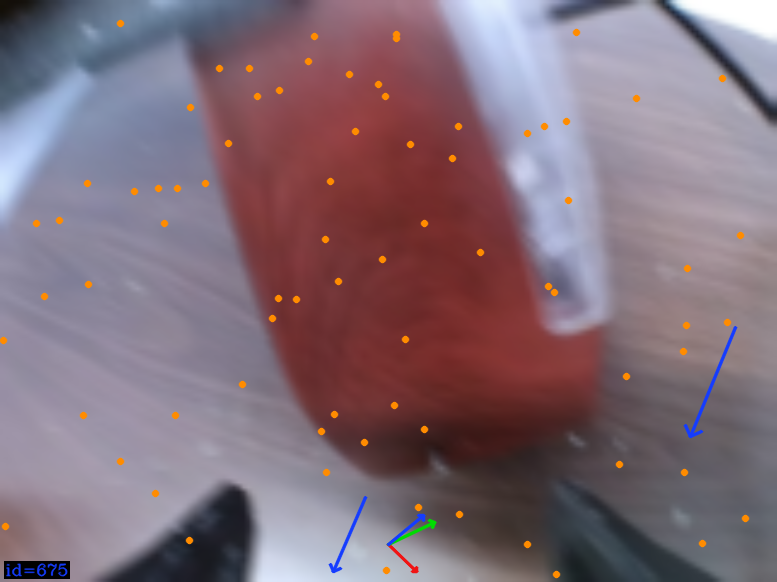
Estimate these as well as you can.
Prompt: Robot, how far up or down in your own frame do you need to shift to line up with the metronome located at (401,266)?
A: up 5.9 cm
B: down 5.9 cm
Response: A: up 5.9 cm

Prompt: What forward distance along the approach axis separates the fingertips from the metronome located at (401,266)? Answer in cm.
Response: 1.2 cm

